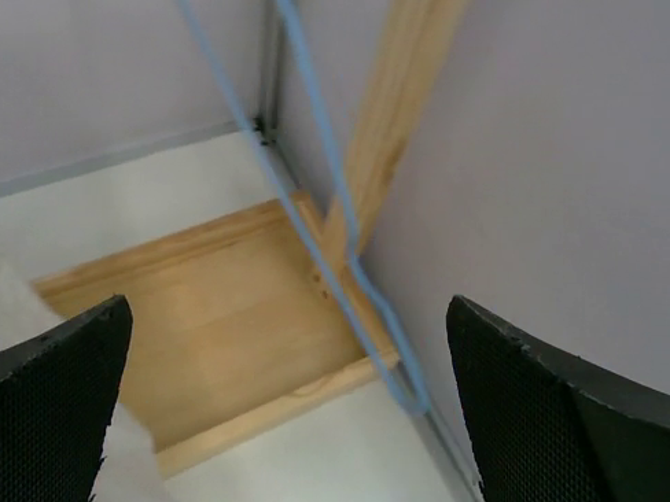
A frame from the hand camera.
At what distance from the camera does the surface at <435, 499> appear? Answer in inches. 22.1 in
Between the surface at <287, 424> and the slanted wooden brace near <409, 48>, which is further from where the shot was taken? the surface at <287, 424>
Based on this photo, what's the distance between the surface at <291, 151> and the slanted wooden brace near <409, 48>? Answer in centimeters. 47.2 cm
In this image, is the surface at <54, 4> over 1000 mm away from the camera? no
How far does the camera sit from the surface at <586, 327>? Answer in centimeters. 39.5 cm
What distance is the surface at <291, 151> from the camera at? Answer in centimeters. 78.5 cm
